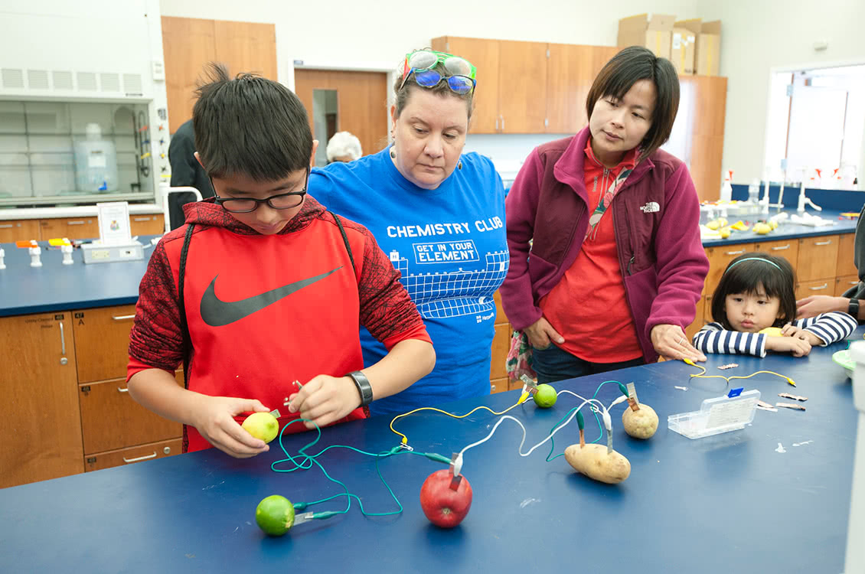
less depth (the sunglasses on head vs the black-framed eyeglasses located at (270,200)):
The black-framed eyeglasses
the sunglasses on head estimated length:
0.4 ft
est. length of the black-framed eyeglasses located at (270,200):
0.5 ft
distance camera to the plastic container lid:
4.9 ft
